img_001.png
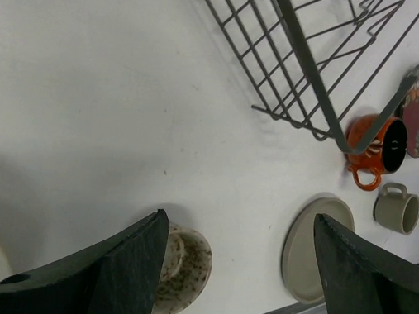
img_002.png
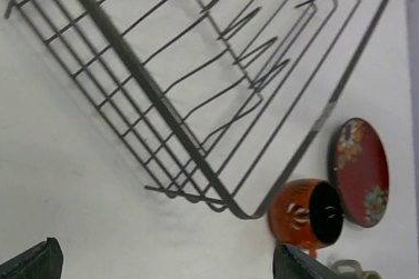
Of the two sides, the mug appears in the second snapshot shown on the right.
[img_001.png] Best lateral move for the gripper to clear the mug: left.
